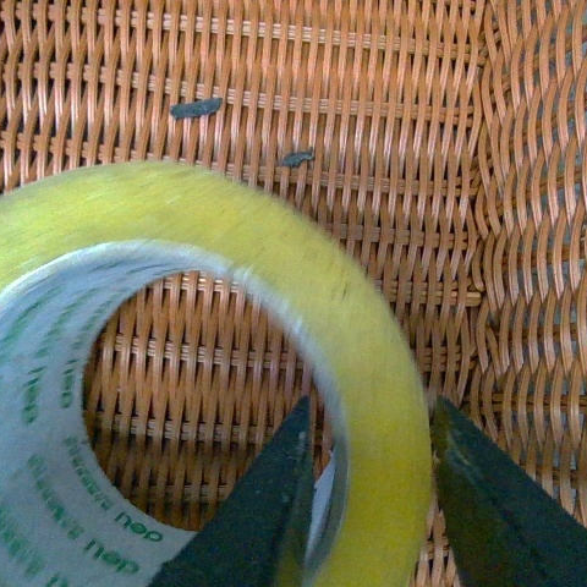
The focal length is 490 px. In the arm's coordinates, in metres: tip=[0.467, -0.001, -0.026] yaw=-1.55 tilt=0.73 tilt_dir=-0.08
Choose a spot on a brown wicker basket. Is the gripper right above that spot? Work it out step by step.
Brown wicker basket: pixel (510, 170)
Spot straight below the gripper: (360, 408)
Gap right in the picture ≈ 0.057 m
Gap up in the picture ≈ 0.075 m
Picture right, in the arm's axes = (cos(yaw), sin(yaw)) = (cos(-1.55), sin(-1.55)) = (0.021, -1.000)
Picture up, in the arm's axes = (-sin(yaw), cos(yaw)) = (1.000, 0.021)
Move = gap right × picture right + gap up × picture up = 0.057 × (0.021, -1.000) + 0.075 × (1.000, 0.021) = (0.076, -0.055) m
Target = tip + move = (0.467, -0.001) + (0.076, -0.055) = (0.543, -0.056) m
Distance to move = √(0.076² + (-0.055)²) = 0.094 m
Lined up (within 0.02 m)? 0.094 ≥ 0.02, so no
